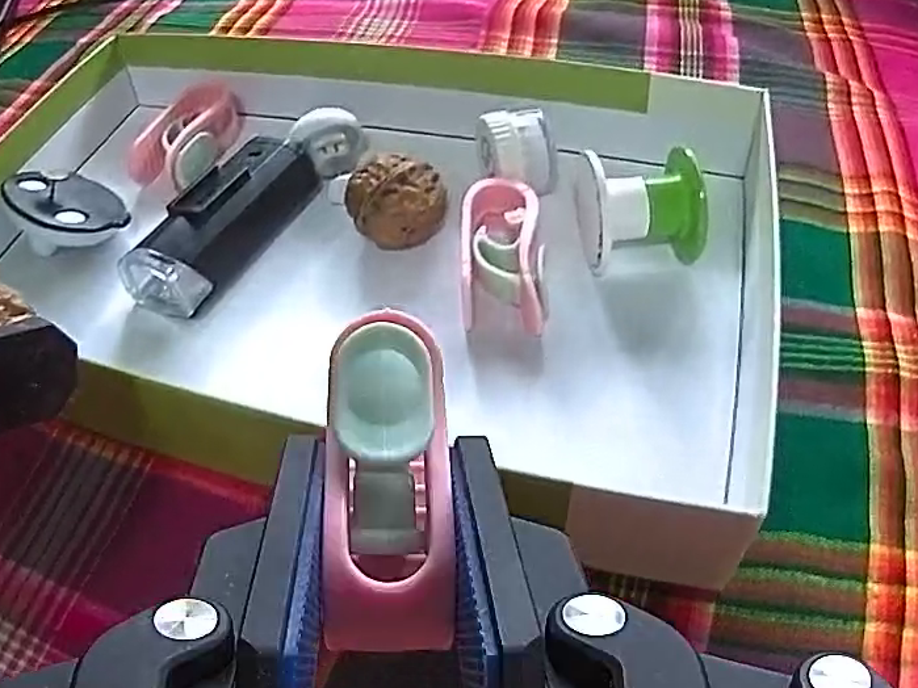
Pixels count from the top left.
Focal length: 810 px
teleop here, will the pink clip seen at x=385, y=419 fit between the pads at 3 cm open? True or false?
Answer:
True
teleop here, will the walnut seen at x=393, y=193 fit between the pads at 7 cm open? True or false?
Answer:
True
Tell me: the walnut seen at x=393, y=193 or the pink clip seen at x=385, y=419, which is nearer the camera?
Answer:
The pink clip
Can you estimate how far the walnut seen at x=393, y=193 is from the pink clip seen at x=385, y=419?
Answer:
Approximately 5 in
